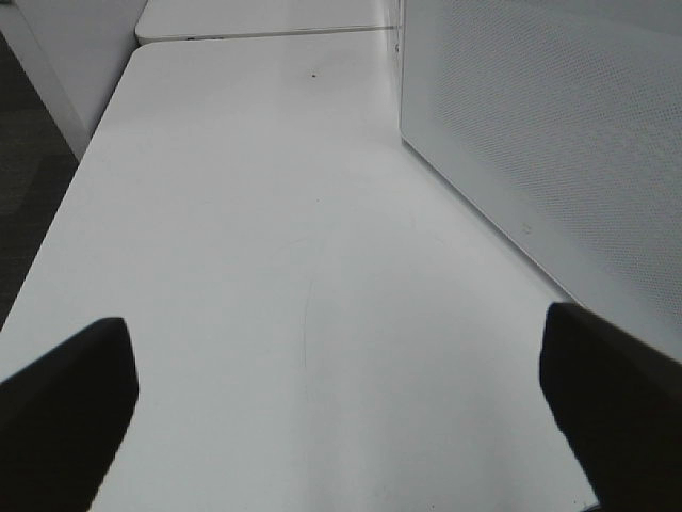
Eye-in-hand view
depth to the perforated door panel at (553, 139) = 35.8 cm
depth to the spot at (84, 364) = 9.9 cm
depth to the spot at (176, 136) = 58.9 cm
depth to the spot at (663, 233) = 31.0 cm
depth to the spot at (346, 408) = 37.2 cm
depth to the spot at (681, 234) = 30.0 cm
